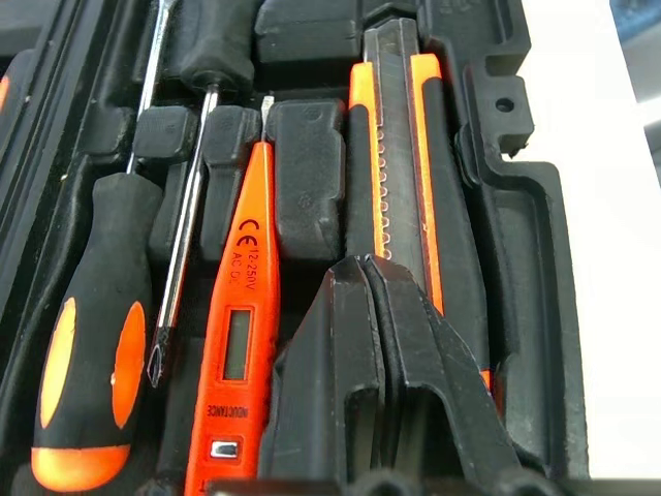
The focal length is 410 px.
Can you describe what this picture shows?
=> A black gripper is held over a black tool case containing screwdrivers, an orange voltage tester with a small display, and an orange and black utility knife.
Report the depth value at the small all-orange screwdriver @ x=242, y=341. Measure in cm.
=> About 9.8cm
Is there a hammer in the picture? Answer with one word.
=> No
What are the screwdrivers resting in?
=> The screwdrivers are resting in a black molded tool case.
Camera distance of the point @ x=89, y=362 (cm)?
=> About 9.8cm
hey which is further back, the surface at x=188, y=363 or the surface at x=380, y=17
=> The surface at x=380, y=17
